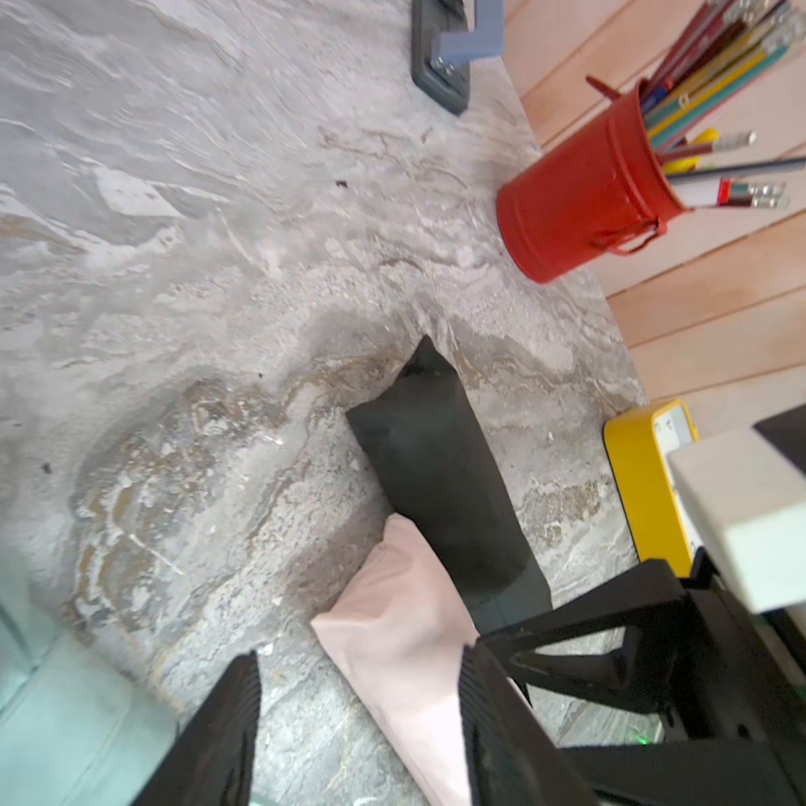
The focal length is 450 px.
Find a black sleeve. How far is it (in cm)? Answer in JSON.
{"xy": [437, 475], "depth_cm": 23.1}
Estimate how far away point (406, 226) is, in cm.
31.3
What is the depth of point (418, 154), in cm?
33.7
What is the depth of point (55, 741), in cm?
12.3
